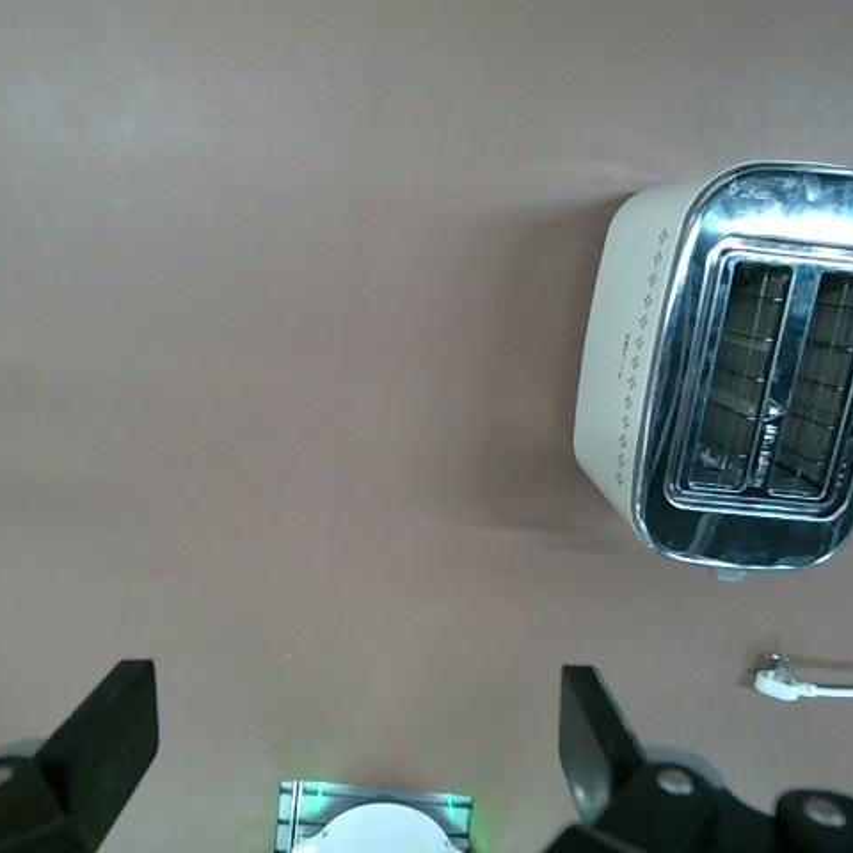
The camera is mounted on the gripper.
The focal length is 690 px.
**What is the forward (approach-axis) distance from the jaw tips to the toaster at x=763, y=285 (millimetres)?**
276mm

**On which side, left or right, of the fingers is the toaster?**
right

**Am I supposed to move up or down in my camera frame to point at the toaster?**
up

